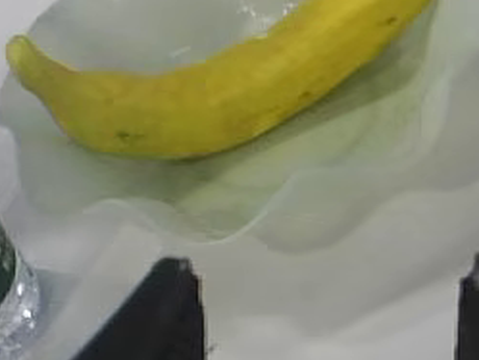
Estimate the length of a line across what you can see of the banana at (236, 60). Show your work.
Real size ~ 16.4 cm
Edges: (50, 112), (422, 9)
Size in pixels = sqrt((422 - 50)**2 + (112 - 9)**2) = 386 px
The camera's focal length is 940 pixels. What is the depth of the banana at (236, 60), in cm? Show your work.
Distance from the camera = focal length * real size / size in pixels = 940 * 16.4 / 386 = 39.9 cm
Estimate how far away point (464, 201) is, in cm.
37.5
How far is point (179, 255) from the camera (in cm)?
39.5
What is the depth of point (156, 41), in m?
0.469
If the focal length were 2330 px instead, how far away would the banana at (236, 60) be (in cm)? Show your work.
Distance from the camera = focal length * real size / size in pixels = 2330 * 16.4 / 386 = 99.0 cm
